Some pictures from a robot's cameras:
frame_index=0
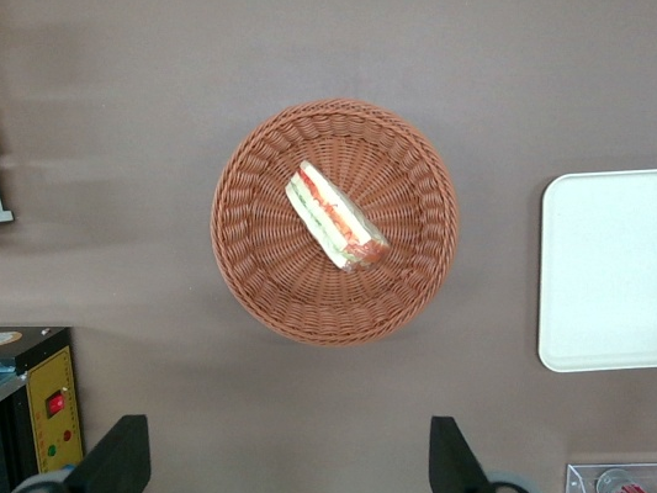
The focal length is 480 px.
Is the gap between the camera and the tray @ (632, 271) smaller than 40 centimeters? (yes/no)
No

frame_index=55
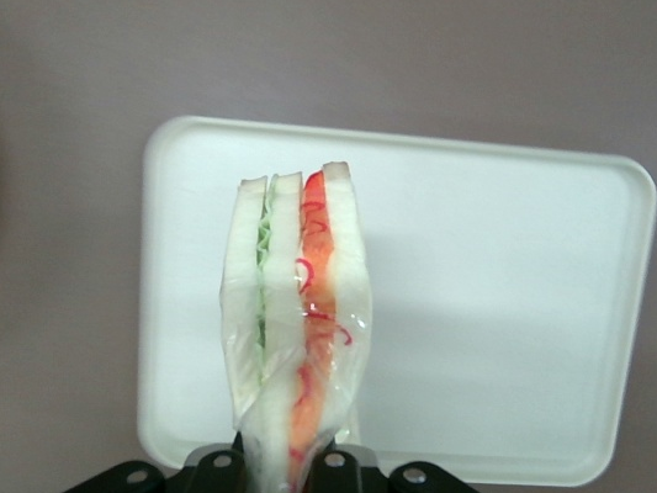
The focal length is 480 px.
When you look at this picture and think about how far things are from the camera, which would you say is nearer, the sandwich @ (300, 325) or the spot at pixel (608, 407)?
The sandwich @ (300, 325)

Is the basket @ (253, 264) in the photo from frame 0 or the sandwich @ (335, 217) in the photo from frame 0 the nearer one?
The sandwich

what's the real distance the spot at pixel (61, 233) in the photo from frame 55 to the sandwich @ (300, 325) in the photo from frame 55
Approximately 27.8 centimeters

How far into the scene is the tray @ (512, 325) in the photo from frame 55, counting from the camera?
Approximately 37.5 centimeters

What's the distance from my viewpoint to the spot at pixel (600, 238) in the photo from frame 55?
Approximately 37.3 centimeters

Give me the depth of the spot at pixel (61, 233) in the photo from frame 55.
Approximately 35.2 centimeters

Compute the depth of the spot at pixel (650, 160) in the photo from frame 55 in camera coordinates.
Approximately 37.1 centimeters

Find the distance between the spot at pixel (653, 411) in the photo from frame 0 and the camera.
Approximately 65.7 centimeters

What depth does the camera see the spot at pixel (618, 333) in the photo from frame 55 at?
Approximately 38.0 centimeters

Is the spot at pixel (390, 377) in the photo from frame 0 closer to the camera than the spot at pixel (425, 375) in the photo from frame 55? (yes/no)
No

